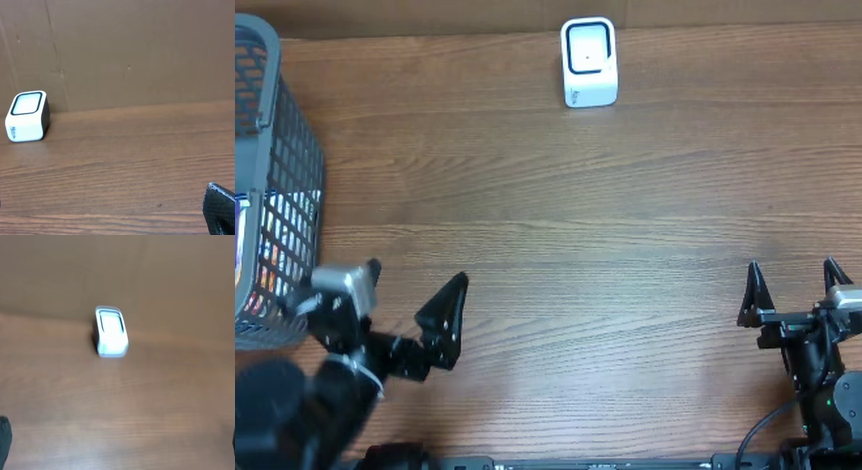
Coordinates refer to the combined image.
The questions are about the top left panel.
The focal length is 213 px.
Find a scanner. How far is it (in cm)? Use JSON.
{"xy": [29, 117], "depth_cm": 49.9}
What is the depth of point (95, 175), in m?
0.377
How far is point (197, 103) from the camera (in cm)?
59.5
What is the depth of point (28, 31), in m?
0.568
